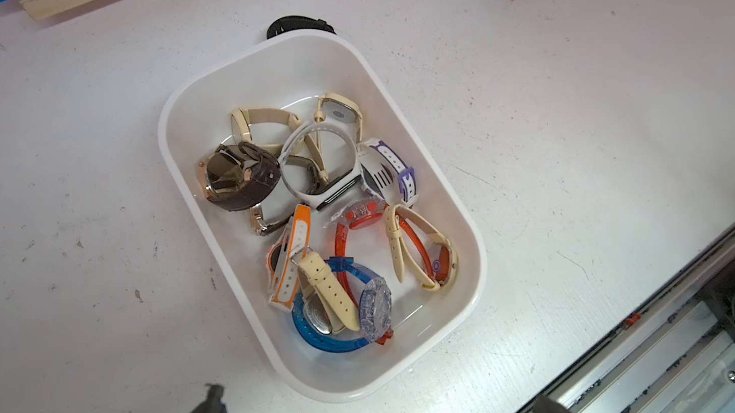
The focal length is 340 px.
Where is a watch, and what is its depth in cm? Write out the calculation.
Position in the image: (437, 277)
Edges: (414, 211), (431, 290)
Size in the image = sqrt((431 - 414)^2 + (290 - 211)^2) = 81 px
True size: about 6.1 cm
Distance from the camera = focal length * true size / size in the image = 340 * 6.1 / 81 = 25.6 cm
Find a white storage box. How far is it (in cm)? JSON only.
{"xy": [306, 64], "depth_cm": 29.4}
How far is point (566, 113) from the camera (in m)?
0.357
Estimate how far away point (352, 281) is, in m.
0.262
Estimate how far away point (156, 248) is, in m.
0.277
